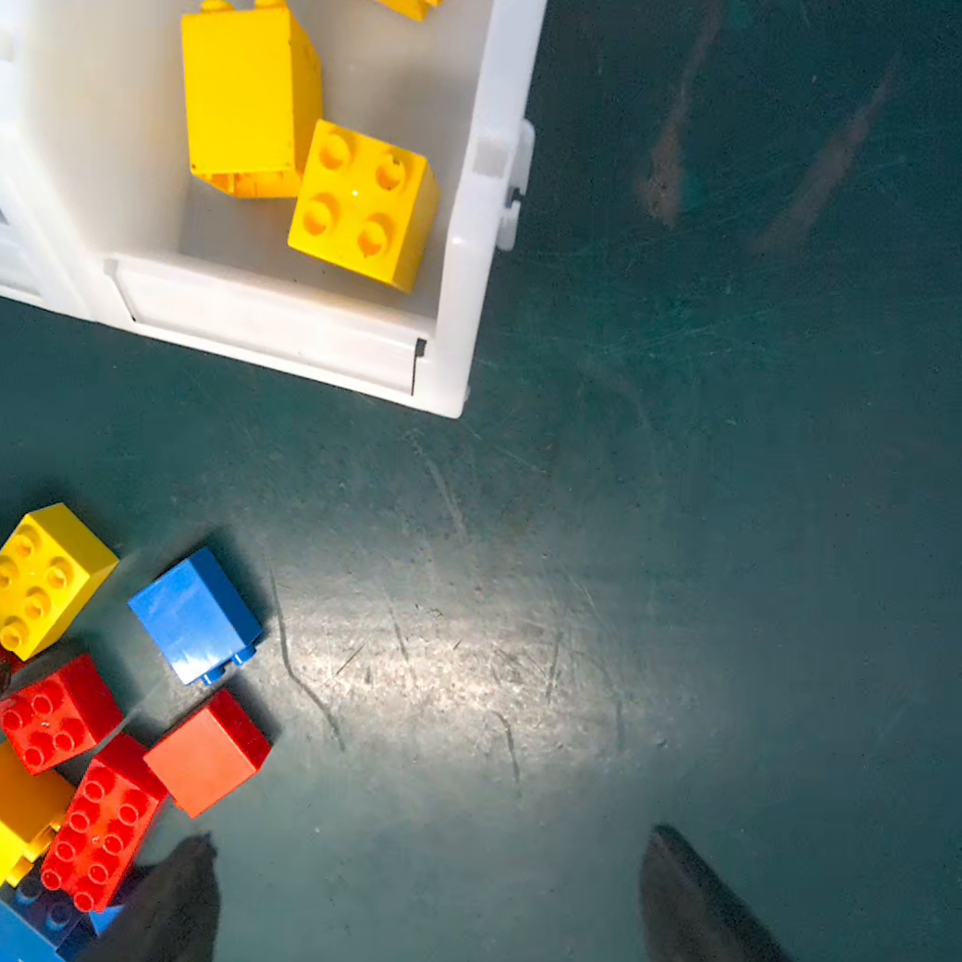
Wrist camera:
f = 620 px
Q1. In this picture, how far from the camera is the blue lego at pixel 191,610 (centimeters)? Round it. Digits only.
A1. 23

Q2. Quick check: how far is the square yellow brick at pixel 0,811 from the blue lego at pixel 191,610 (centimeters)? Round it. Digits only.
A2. 11

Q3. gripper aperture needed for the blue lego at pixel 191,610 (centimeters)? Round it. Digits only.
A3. 4

